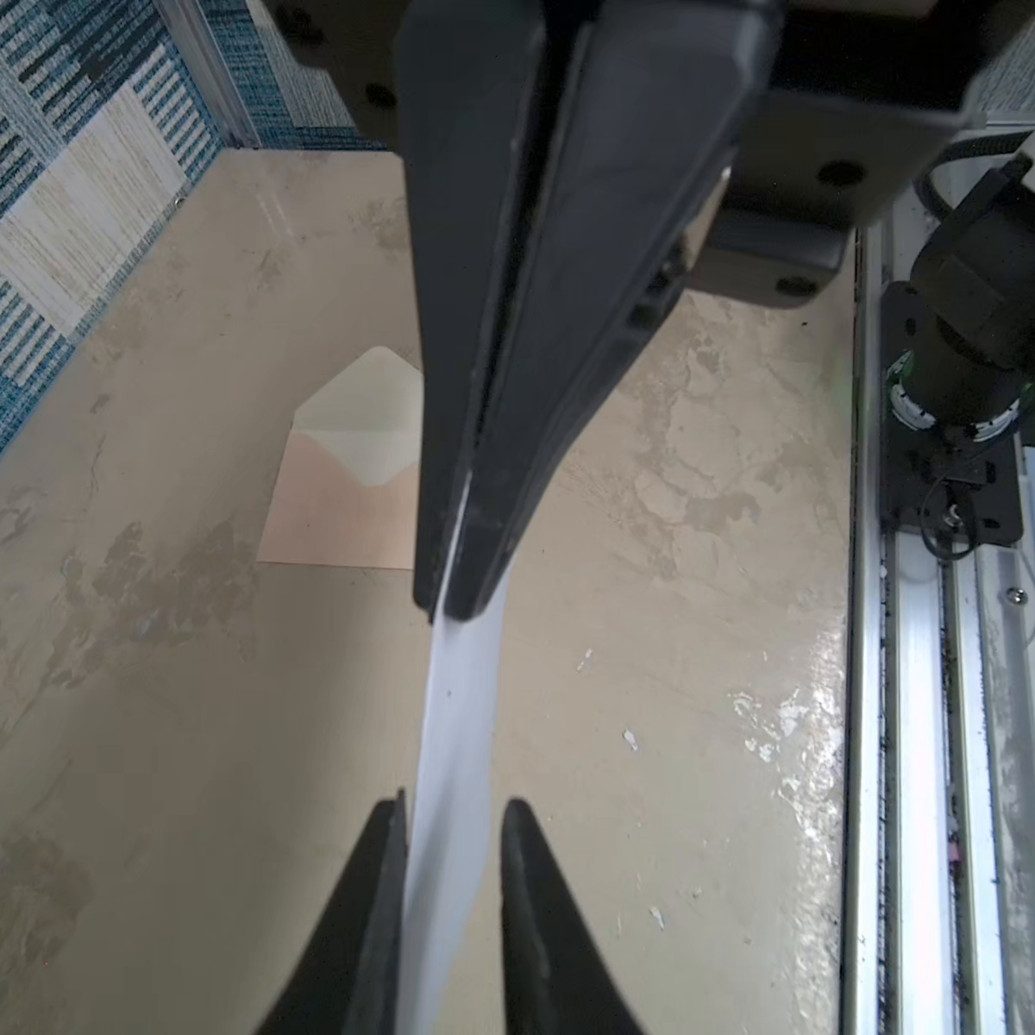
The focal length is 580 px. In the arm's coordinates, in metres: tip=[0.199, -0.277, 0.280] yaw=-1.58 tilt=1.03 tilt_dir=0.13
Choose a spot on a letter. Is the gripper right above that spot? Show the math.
Letter: pixel (454, 699)
Where the gripper would land: (455, 837)
Offset right in the image ≈ 0.003 m
Offset up in the image ≈ 0.019 m
Image right, in the arm's axes = (cos(yaw), sin(yaw)) = (cos(-1.58), sin(-1.58)) = (-0.009, -1.000)
Image up, in the arm's axes = (-sin(yaw), cos(yaw)) = (1.000, -0.009)
Move = offset right × image right + offset up × image up = 0.003 × (-0.009, -1.000) + 0.019 × (1.000, -0.009) = (0.019, -0.003) m
New position = tip + move = (0.199, -0.277) + (0.019, -0.003) = (0.218, -0.280) m
Distance to move = √(0.019² + (-0.003)²) = 0.019 m
Lined up (within 0.02 m)? 0.019 < 0.02, so yes
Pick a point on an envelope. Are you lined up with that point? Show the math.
Envelope: pixel (337, 510)
Where the gripper would land: (455, 837)
Offset right in the image ≈ -0.143 m
Offset up in the image ≈ 0.224 m
Image right, in the arm's axes = (cos(yaw), sin(yaw)) = (cos(-1.58), sin(-1.58)) = (-0.009, -1.000)
Image up, in the arm's axes = (-sin(yaw), cos(yaw)) = (1.000, -0.009)
Move = offset right × image right + offset up × image up = -0.143 × (-0.009, -1.000) + 0.224 × (1.000, -0.009) = (0.225, 0.141) m
New position = tip + move = (0.199, -0.277) + (0.225, 0.141) = (0.424, -0.136) m
Distance to move = √(0.225² + 0.141²) = 0.266 m
Lined up (within 0.02 m)? 0.266 ≥ 0.02, so no
